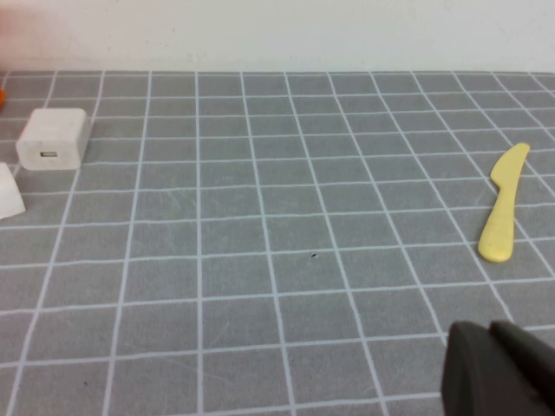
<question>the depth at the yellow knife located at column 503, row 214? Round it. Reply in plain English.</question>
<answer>Somewhere near 0.43 metres.</answer>
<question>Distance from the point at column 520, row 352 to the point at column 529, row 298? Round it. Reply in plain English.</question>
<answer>My estimate is 0.30 metres.</answer>
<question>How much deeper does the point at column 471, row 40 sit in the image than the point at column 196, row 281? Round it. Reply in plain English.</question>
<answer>by 0.26 metres</answer>
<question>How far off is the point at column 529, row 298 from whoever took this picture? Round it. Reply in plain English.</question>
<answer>Depth: 0.37 metres.</answer>
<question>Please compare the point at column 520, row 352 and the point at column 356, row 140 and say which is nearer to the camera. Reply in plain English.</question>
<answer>The point at column 520, row 352 is closer.</answer>
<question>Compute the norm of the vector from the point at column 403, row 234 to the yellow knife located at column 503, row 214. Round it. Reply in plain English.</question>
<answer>roughly 0.09 metres</answer>
